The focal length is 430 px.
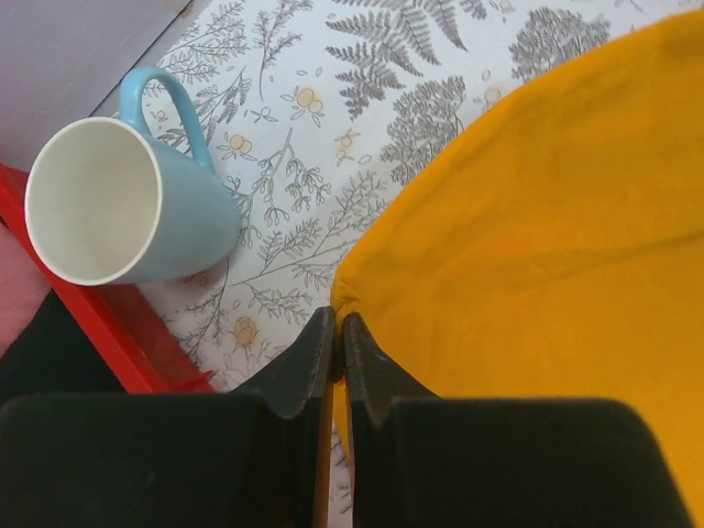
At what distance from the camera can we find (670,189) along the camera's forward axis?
0.786 feet

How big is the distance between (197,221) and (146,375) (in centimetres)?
8.8

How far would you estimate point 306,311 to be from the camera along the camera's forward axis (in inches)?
11.44

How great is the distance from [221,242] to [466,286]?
0.154m

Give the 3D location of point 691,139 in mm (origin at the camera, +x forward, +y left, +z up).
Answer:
(237, -194, 72)

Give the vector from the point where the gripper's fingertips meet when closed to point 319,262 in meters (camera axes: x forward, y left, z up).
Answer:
(0.140, 0.015, 0.022)

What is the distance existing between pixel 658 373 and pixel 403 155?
0.196 meters

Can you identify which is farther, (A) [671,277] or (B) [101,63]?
(B) [101,63]

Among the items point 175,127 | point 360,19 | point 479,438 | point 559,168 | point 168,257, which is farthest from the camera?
point 175,127

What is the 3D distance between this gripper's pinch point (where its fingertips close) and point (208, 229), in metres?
0.135

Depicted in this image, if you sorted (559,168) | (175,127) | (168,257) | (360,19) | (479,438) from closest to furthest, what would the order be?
(479,438), (168,257), (559,168), (360,19), (175,127)

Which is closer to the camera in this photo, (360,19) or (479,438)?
(479,438)

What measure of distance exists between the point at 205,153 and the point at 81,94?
140 mm

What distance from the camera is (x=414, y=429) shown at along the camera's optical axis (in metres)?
0.032

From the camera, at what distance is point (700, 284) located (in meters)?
0.238

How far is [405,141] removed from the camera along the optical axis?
27.7cm

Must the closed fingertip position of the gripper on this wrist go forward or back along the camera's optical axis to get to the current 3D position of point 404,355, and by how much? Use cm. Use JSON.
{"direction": "forward", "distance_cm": 10.2}

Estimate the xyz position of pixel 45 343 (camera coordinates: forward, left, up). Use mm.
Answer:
(275, 192, -49)

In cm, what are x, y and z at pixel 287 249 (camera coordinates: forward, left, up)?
(29.4, 3.8, 1.3)

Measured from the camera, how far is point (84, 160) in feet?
0.755

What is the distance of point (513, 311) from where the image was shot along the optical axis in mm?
255

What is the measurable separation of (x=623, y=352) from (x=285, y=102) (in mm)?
264

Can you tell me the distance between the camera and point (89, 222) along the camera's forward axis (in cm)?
24.3

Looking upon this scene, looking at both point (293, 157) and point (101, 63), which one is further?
point (101, 63)

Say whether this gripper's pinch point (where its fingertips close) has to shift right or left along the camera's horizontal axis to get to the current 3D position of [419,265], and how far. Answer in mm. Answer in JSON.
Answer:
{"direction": "right", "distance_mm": 45}

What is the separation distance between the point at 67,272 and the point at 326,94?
19.0cm

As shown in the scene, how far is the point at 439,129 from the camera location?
272 mm
